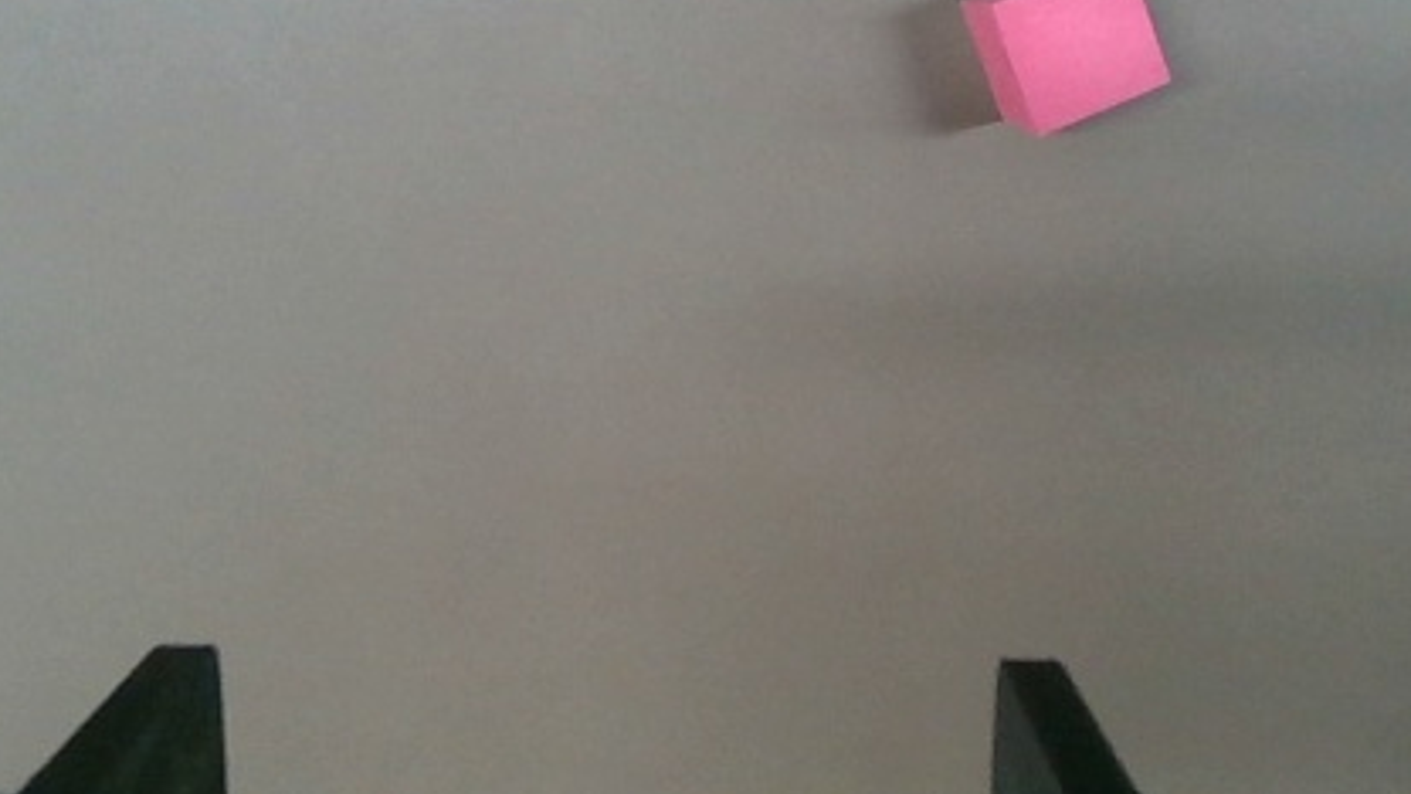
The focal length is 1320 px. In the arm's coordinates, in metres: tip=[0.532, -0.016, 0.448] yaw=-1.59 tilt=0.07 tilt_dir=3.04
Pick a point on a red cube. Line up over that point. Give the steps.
Red cube: at (1070, 45)
Going straight down, the gripper lands at: (676, 213)
Error right in the image ≈ 0.163 m
Error up in the image ≈ 0.076 m
Image right, in the arm's axes = (cos(yaw), sin(yaw)) = (cos(-1.59), sin(-1.59)) = (-0.019, -1.000)
Image up, in the arm's axes = (-sin(yaw), cos(yaw)) = (1.000, -0.019)
Move = error right * image right + error up * image up = 0.163 * (-0.019, -1.000) + 0.076 * (1.000, -0.019) = (0.073, -0.164) m
New position = tip + move = (0.532, -0.016) + (0.073, -0.164) = (0.605, -0.180) m
Length of the move = sqrt(0.073^2 + (-0.164)^2) = 0.180 m
Lined up already (within 0.02 m)? 0.180 >= 0.02, so no
